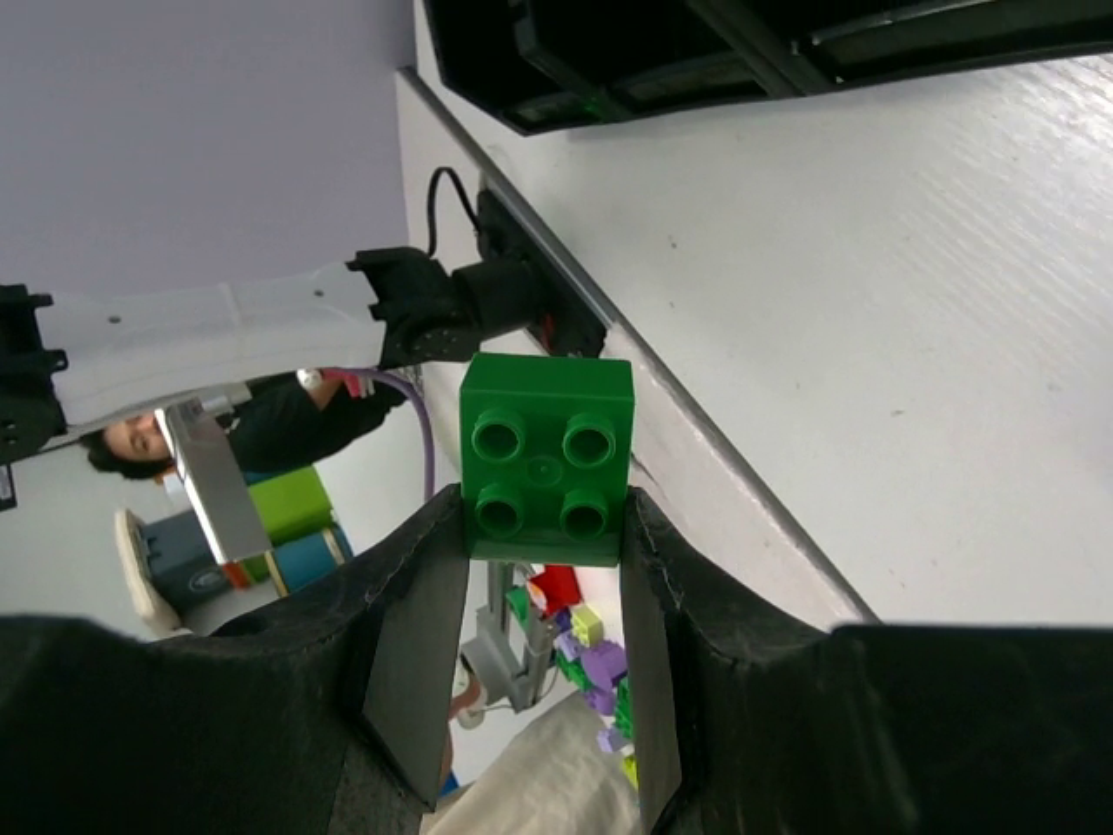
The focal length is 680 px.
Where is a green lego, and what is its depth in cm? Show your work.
Pixel: (546, 421)
Opposite edges: (540, 561), (549, 358)
Size in the image = sqrt((549 - 540)^2 + (561 - 358)^2) = 203 px
Physical size ≈ 4.1 cm
Distance from the camera = focal length * physical size / size in the image = 680 * 4.1 / 203 = 13.7 cm
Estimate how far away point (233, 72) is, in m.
0.606
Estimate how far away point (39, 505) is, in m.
2.737
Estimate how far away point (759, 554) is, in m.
0.427
